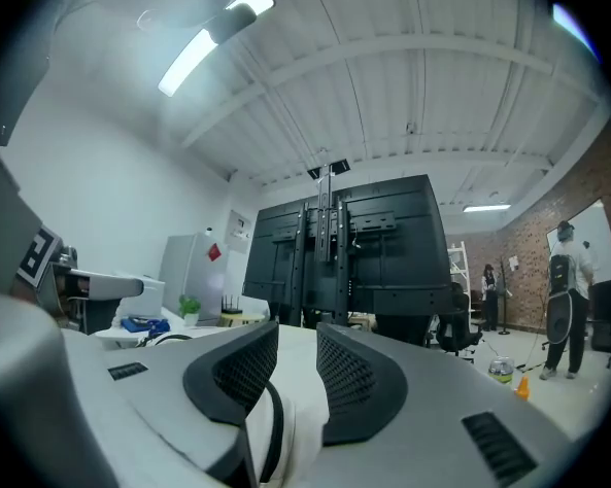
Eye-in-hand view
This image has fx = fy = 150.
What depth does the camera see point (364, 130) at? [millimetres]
1690
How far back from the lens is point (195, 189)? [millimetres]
1846
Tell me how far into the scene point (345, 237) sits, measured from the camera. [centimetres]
66.9
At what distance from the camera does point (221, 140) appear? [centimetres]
185.1
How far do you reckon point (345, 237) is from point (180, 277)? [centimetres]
149.3
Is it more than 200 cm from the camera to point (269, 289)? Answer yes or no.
no
